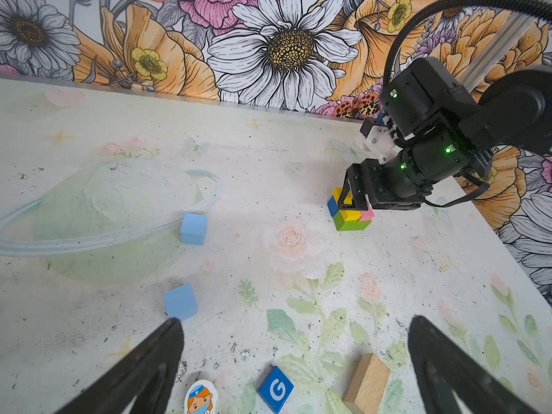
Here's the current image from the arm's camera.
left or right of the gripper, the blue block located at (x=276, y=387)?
left
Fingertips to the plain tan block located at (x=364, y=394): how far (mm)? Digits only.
255
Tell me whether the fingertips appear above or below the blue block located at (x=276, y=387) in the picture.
above
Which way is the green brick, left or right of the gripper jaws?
right
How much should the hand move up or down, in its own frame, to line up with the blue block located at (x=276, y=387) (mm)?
206 down
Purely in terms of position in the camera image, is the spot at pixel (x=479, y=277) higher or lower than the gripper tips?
higher
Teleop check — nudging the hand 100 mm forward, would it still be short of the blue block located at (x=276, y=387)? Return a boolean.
false
